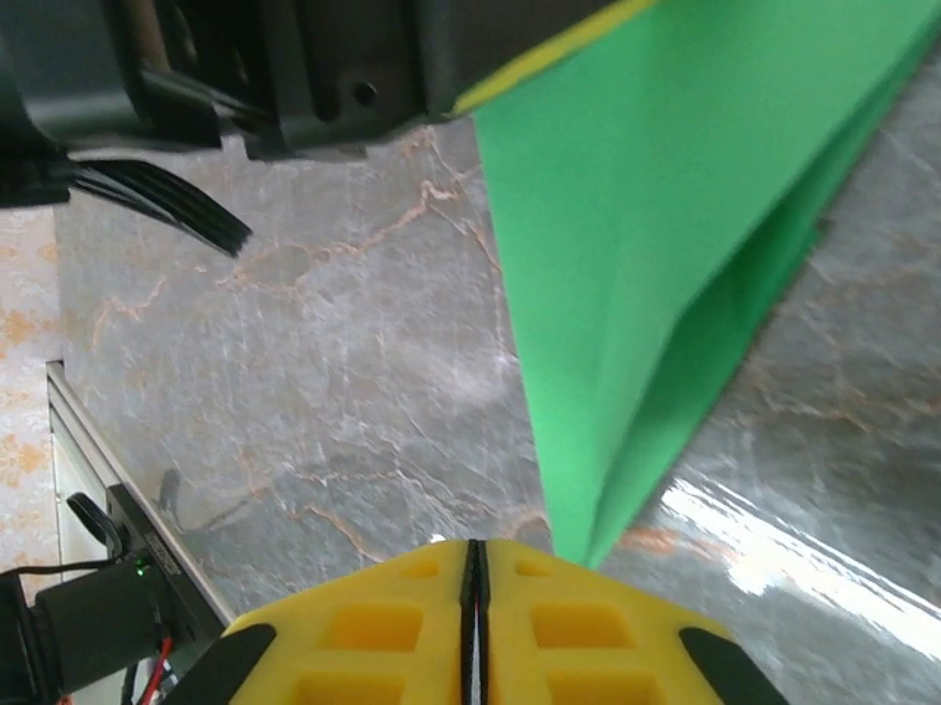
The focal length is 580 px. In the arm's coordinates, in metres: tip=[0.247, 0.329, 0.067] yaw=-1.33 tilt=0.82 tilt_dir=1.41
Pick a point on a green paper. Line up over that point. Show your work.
Green paper: at (662, 169)
Going straight down, the gripper lands at: (633, 479)
Offset right in the picture: about 0.003 m
Offset up in the picture: about 0.067 m
Picture right, in the arm's axes = (cos(yaw), sin(yaw)) = (cos(-1.33), sin(-1.33)) = (0.238, -0.971)
Picture up, in the arm's axes = (-sin(yaw), cos(yaw)) = (0.971, 0.238)
Move = offset right * picture right + offset up * picture up = 0.003 * (0.238, -0.971) + 0.067 * (0.971, 0.238) = (0.066, 0.013) m
New position = tip + move = (0.247, 0.329) + (0.066, 0.013) = (0.313, 0.342) m
Distance to move = sqrt(0.066^2 + 0.013^2) = 0.067 m
Already lined up (within 0.02 m)? 0.067 >= 0.02, so no
